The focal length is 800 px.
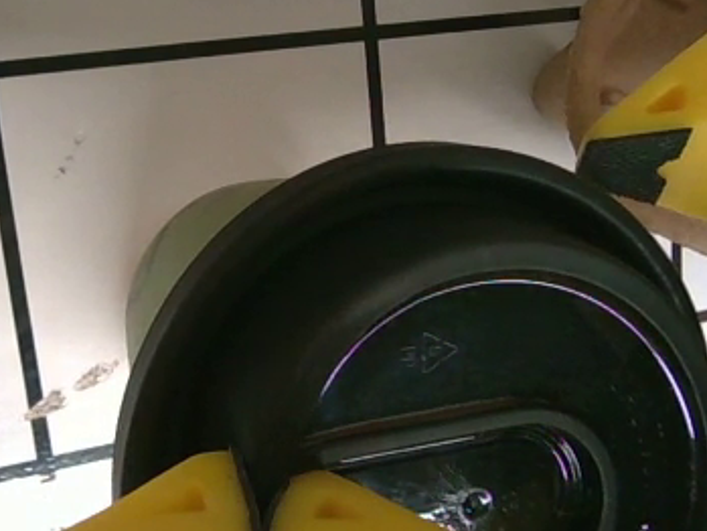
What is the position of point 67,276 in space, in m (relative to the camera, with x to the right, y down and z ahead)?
(-0.071, 0.003, 0.193)

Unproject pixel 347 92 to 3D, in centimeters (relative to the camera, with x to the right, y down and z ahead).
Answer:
(-0.2, -4.6, 21.3)

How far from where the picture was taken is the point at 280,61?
0.671 feet

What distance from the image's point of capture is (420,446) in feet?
0.327

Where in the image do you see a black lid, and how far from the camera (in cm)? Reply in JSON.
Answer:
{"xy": [477, 373], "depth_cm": 10.2}

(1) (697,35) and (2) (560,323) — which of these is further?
(1) (697,35)

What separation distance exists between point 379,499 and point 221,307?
3.0cm

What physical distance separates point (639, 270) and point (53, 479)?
15.4 cm

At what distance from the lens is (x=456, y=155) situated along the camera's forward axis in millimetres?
106

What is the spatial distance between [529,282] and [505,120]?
14.4 cm

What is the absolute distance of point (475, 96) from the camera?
0.229m

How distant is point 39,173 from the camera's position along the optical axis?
0.186 m

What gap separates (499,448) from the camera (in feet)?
0.351

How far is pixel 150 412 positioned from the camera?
0.322 ft

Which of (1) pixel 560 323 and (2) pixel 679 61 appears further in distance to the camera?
(2) pixel 679 61

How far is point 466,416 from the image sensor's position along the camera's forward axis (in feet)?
0.329

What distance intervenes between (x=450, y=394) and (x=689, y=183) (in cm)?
6.8

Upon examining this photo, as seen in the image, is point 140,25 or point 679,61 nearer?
point 679,61
